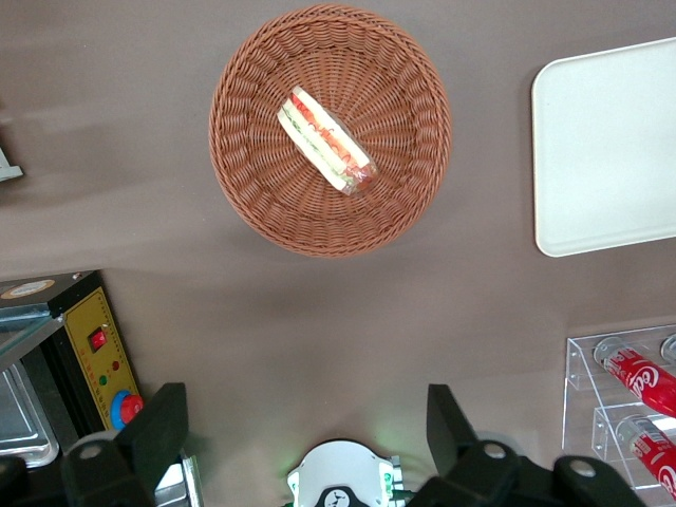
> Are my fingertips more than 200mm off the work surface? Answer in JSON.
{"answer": true}
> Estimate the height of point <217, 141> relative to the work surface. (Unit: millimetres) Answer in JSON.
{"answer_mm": 56}
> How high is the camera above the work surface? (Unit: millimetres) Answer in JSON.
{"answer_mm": 569}
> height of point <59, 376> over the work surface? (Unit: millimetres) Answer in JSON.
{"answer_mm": 136}
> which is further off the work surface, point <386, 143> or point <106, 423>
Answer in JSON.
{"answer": "point <106, 423>"}
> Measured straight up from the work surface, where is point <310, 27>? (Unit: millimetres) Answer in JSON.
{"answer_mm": 46}
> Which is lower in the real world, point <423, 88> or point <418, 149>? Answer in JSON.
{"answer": "point <418, 149>"}
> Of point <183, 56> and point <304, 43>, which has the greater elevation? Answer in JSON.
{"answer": "point <304, 43>"}
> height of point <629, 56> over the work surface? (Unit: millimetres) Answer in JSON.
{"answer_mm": 0}
